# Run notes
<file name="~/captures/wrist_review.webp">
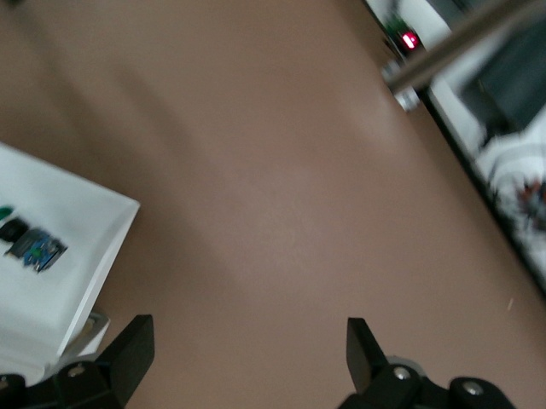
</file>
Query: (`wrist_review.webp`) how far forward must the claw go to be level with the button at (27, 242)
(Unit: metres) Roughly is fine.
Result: 0.24
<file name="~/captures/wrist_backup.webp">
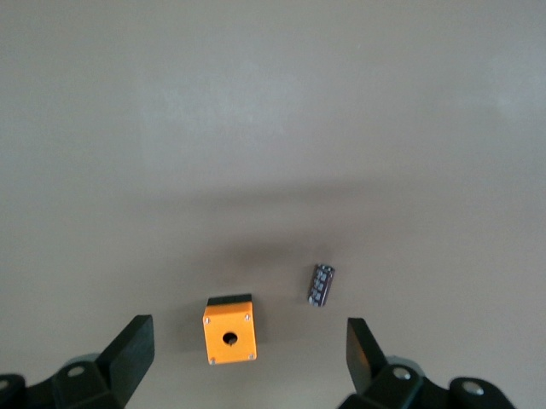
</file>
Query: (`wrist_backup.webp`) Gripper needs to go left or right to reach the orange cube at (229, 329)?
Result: left
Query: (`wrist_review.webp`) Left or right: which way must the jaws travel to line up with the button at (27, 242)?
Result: left
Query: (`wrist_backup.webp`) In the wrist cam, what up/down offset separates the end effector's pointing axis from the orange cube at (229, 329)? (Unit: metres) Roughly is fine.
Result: 0.16 down
